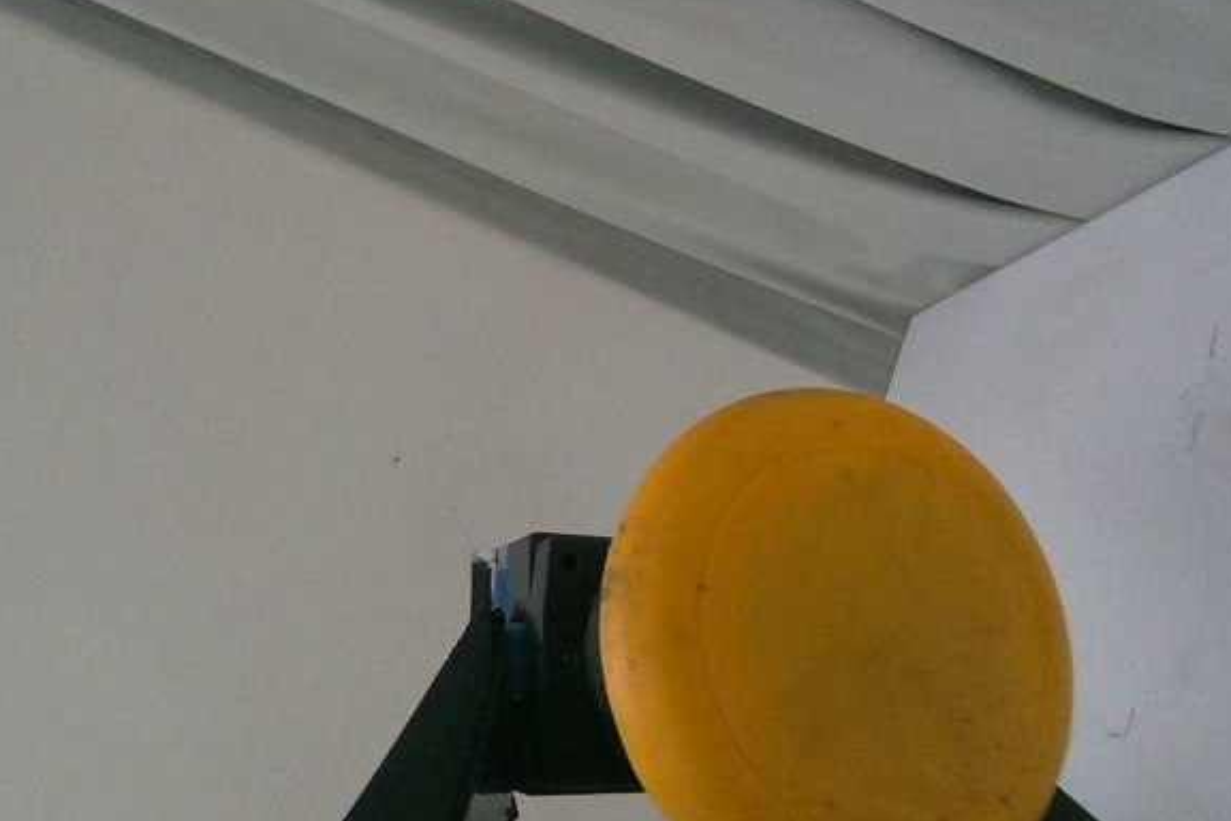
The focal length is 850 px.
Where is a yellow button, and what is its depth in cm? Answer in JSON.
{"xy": [838, 672], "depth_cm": 6.4}
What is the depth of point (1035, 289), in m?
0.647
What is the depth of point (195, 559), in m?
0.719
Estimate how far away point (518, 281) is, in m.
0.793
